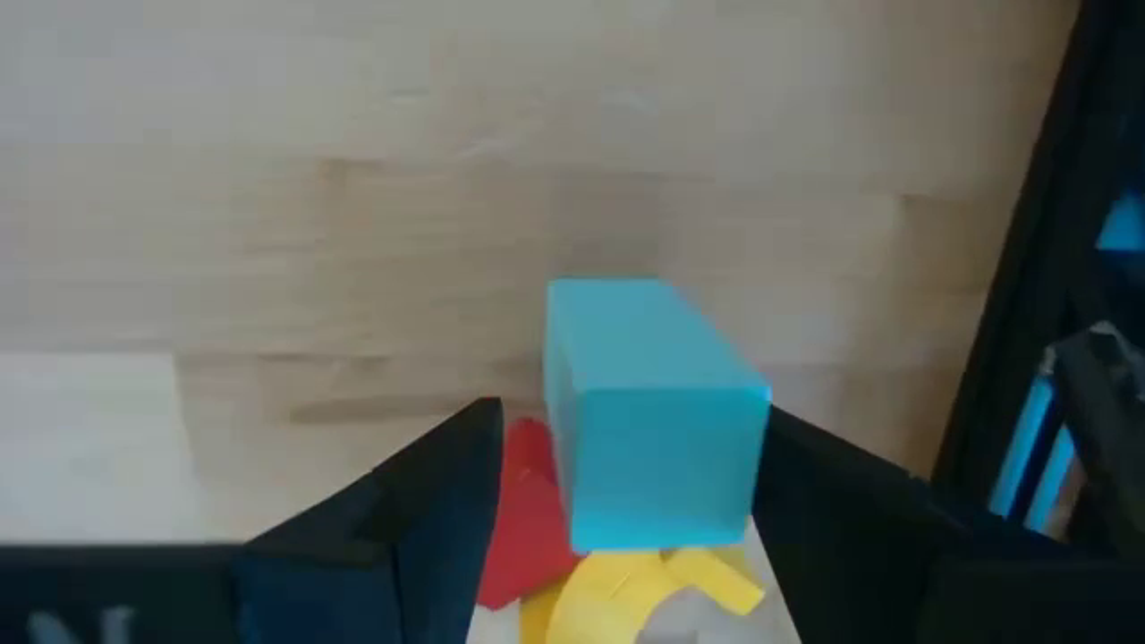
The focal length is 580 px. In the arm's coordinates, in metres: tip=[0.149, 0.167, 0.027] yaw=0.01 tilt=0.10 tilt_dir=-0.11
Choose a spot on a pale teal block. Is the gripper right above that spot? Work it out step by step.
Pale teal block: at (657, 399)
Where the gripper would land: (624, 414)
Error right in the picture ≈ 0.000 m
Error up in the picture ≈ 0.016 m
Picture right, in the arm's axes = (cos(yaw), sin(yaw)) = (cos(0.01), sin(0.01)) = (1.000, 0.010)
Picture up, in the arm's axes = (-sin(yaw), cos(yaw)) = (-0.010, 1.000)
Move = error right × picture right + error up × picture up = 0.000 × (1.000, 0.010) + 0.016 × (-0.010, 1.000) = (0.000, 0.016) m
New position = tip + move = (0.149, 0.167) + (0.000, 0.016) = (0.149, 0.183) m
Length of the move = √(0.000² + 0.016²) = 0.016 m
Lined up (within 0.02 m)? 0.016 < 0.02, so yes
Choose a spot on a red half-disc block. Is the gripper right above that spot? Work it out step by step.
Red half-disc block: at (530, 557)
Where the gripper would land: (624, 414)
Error right in the picture ≈ -0.018 m
Error up in the picture ≈ -0.049 m
Picture right, in the arm's axes = (cos(yaw), sin(yaw)) = (cos(0.01), sin(0.01)) = (1.000, 0.010)
Picture up, in the arm's axes = (-sin(yaw), cos(yaw)) = (-0.010, 1.000)
Move = error right × picture right + error up × picture up = -0.018 × (1.000, 0.010) + (-0.049) × (-0.010, 1.000) = (-0.018, -0.049) m
New position = tip + move = (0.149, 0.167) + (-0.018, -0.049) = (0.131, 0.118) m
Length of the move = √((-0.018)² + (-0.049)²) = 0.052 m
Lined up (within 0.02 m)? 0.052 ≥ 0.02, so no
